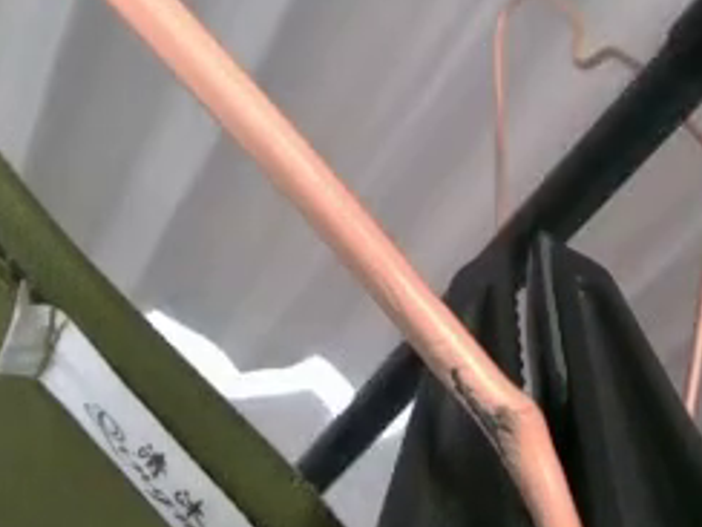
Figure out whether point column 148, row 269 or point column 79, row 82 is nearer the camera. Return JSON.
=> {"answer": "point column 79, row 82"}
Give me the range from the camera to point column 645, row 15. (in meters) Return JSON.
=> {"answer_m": 0.996}
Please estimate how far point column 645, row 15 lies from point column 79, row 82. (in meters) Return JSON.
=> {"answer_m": 0.614}
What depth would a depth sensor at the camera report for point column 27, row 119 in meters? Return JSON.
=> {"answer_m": 1.084}
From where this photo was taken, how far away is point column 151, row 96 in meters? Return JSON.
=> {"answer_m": 1.061}
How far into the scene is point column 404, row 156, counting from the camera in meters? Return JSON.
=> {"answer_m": 1.141}
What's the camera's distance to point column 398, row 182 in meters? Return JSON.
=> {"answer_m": 1.176}
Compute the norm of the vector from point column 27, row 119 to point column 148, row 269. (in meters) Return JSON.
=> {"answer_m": 0.264}
